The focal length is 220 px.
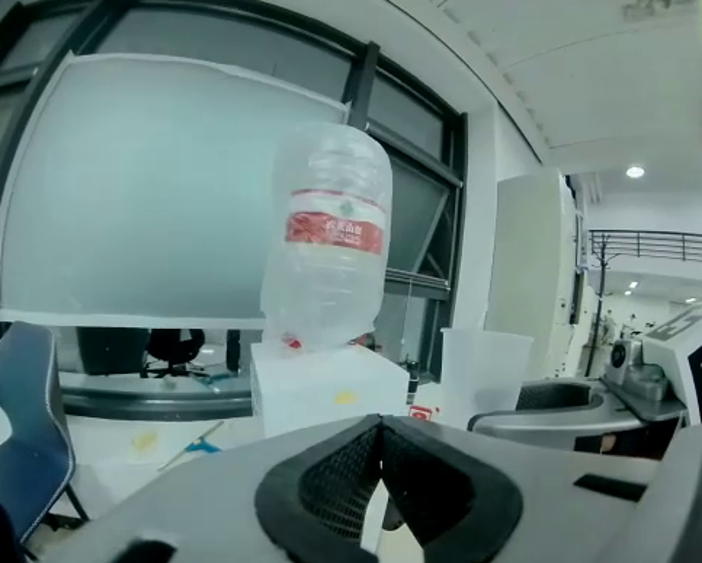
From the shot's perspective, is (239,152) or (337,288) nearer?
(337,288)

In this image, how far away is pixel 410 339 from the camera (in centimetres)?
167.9

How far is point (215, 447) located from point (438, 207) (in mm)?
1876

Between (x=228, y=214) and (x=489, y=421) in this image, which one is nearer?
(x=489, y=421)

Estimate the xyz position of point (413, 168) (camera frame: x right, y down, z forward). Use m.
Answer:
(0.391, -0.752, 1.341)

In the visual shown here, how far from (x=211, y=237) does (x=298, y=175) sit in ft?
2.202

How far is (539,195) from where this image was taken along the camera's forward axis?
981 millimetres

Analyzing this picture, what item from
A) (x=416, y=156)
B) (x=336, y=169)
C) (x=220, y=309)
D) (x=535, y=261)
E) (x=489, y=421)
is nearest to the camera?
(x=489, y=421)

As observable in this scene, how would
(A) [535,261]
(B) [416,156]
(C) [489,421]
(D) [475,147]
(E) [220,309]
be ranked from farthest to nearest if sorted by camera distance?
(D) [475,147] → (B) [416,156] → (A) [535,261] → (E) [220,309] → (C) [489,421]

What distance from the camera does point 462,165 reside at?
147.6 cm

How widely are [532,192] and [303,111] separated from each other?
134.9 cm

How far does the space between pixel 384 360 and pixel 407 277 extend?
0.845 metres

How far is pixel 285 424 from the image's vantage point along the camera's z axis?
30.5cm

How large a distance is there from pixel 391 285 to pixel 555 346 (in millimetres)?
1064

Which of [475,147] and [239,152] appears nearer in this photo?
[239,152]

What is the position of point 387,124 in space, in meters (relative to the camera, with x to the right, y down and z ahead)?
(0.217, -1.061, 1.322)

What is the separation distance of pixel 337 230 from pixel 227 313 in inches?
29.56

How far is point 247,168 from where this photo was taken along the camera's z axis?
0.903 m

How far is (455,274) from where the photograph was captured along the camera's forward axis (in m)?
1.440

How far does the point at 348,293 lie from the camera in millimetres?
405

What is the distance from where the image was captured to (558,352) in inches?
39.43

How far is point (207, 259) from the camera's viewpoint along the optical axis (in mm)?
848

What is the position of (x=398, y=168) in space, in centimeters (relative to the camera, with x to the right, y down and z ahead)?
(29.0, -73.0, 132.0)
